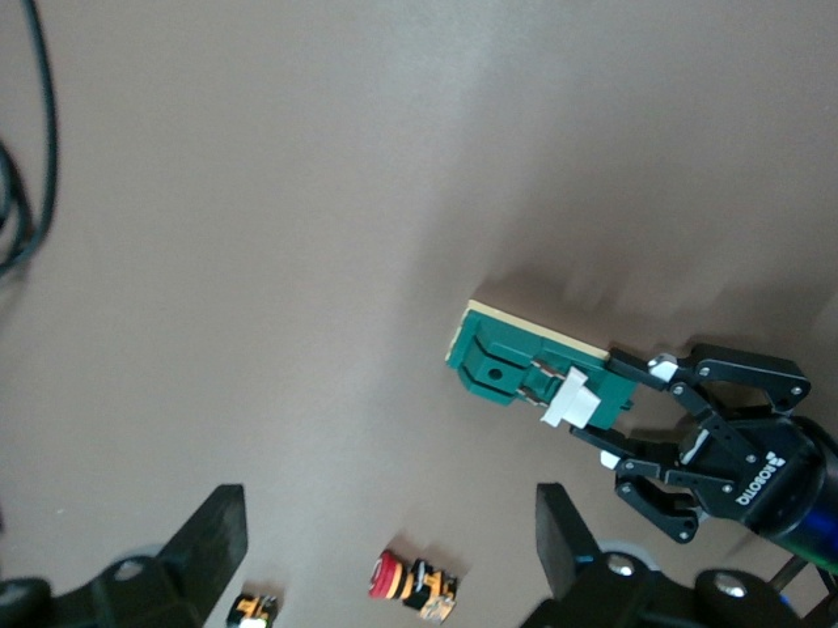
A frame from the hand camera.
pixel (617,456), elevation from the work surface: 4 centimeters
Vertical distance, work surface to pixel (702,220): 0 centimeters
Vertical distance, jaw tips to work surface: 20 centimeters
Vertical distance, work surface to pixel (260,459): 0 centimeters
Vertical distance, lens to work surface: 32 centimeters
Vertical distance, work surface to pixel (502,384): 5 centimeters
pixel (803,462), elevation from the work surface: 6 centimeters
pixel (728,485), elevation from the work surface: 6 centimeters
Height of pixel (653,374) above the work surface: 3 centimeters
